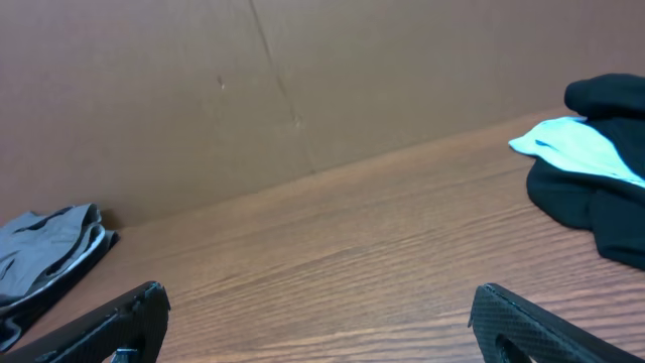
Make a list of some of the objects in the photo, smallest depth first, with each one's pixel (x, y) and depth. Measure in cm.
1. black cloth: [613, 210], 30.2 cm
2. light blue cloth: [566, 143], 42.2 cm
3. gray folded cloth: [34, 249], 61.6 cm
4. black cloth: [79, 227], 63.7 cm

